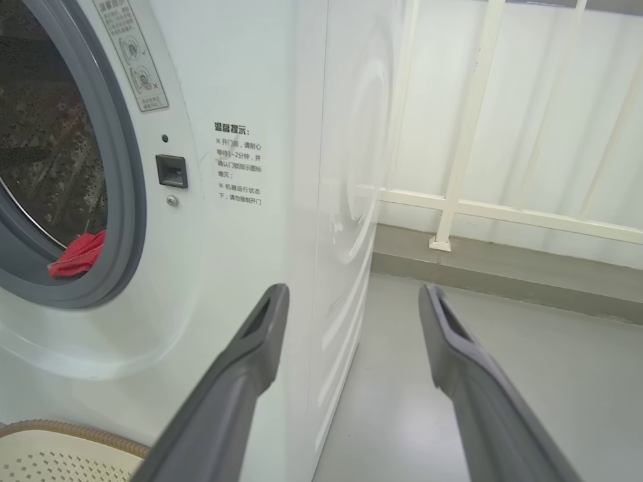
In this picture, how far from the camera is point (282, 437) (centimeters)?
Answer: Approximately 29.5cm.
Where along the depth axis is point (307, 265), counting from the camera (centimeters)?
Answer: Roughly 25.1cm from the viewpoint.
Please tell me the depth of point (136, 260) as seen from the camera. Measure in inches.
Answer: It's about 11.3in away.
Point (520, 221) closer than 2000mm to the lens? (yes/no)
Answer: Yes
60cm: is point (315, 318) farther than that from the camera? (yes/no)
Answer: No
